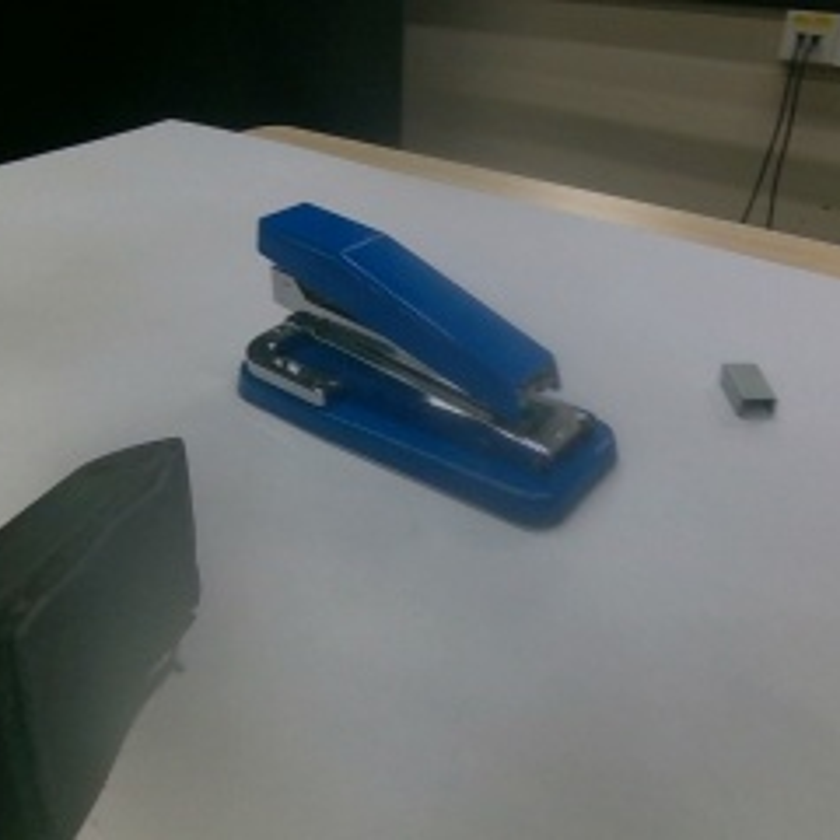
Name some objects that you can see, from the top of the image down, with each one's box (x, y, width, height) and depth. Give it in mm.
1. blue stapler: [238, 203, 378, 322], 247 mm
2. gray staple strip: [721, 364, 56, 56], 269 mm

